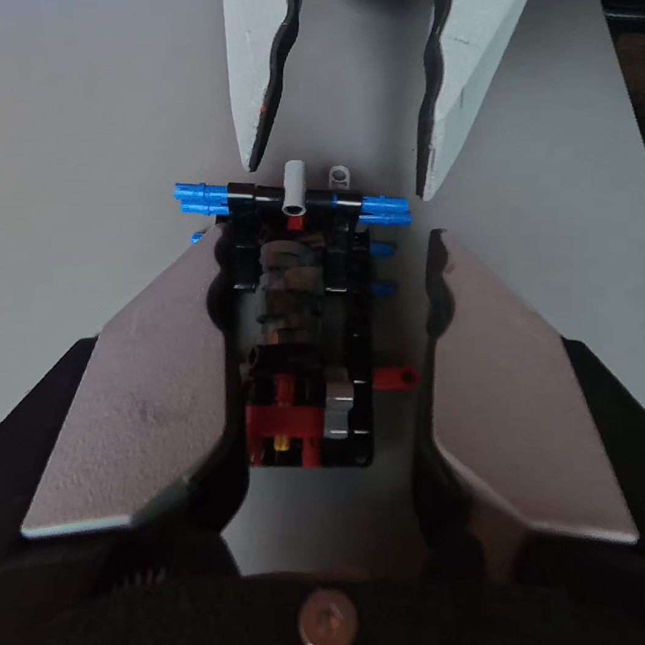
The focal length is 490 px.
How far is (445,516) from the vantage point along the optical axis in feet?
0.249

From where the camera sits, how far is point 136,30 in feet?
0.671

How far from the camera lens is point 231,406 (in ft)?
0.264

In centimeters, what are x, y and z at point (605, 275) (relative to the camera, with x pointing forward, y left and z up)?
(19.2, -11.3, 2.0)

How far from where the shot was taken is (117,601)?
2.17 inches

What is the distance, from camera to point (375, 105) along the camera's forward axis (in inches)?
8.04

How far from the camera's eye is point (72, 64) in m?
0.197

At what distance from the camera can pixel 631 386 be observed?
7.13 inches

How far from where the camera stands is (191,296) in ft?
0.339

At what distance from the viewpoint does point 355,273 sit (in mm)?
165
